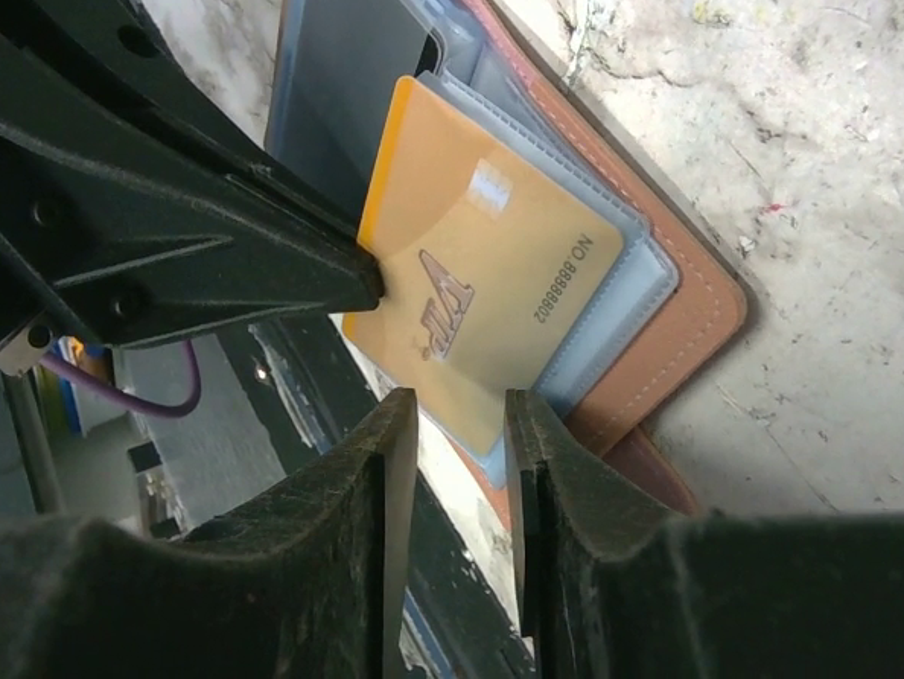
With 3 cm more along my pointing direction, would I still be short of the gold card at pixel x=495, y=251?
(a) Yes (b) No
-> (b) No
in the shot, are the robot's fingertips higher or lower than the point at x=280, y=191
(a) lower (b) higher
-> (a) lower
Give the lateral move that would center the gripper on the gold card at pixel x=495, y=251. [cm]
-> 0.7 cm right
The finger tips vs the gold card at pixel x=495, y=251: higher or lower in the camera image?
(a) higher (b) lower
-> (b) lower
